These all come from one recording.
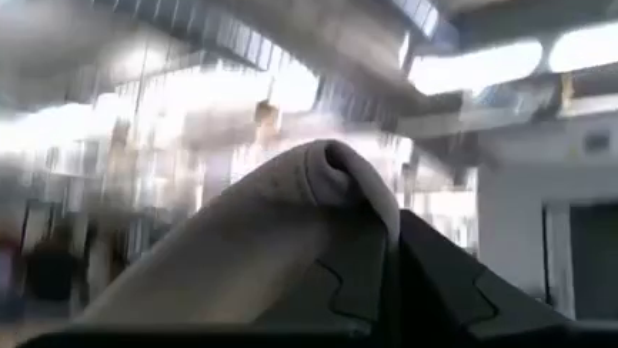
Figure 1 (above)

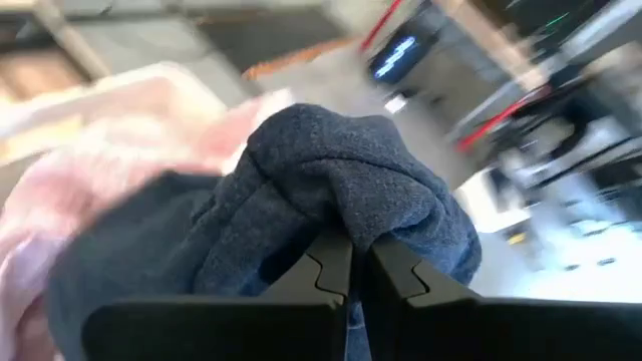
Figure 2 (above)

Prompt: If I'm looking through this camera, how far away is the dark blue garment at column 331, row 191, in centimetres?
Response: approx. 10.2 centimetres

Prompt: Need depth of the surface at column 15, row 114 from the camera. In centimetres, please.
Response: approx. 26.5 centimetres

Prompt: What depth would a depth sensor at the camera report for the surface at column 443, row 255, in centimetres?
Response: approx. 10.9 centimetres

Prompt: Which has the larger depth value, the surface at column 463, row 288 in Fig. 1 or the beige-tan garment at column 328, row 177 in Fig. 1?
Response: the beige-tan garment at column 328, row 177 in Fig. 1

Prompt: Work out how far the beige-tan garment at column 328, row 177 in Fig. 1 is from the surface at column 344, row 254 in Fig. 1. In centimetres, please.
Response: approx. 2.8 centimetres

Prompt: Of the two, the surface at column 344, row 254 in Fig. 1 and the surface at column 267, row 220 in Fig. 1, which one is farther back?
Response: the surface at column 267, row 220 in Fig. 1

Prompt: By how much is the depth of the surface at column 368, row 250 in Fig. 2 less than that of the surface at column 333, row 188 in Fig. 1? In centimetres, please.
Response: 2.1 centimetres

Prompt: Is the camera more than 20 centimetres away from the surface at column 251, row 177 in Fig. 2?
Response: no

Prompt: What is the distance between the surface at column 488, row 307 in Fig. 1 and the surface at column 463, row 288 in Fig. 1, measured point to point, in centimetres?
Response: approx. 0.5 centimetres

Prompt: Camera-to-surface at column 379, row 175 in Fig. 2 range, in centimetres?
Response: approx. 10.0 centimetres

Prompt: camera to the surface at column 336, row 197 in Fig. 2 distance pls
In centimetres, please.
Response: approx. 9.9 centimetres

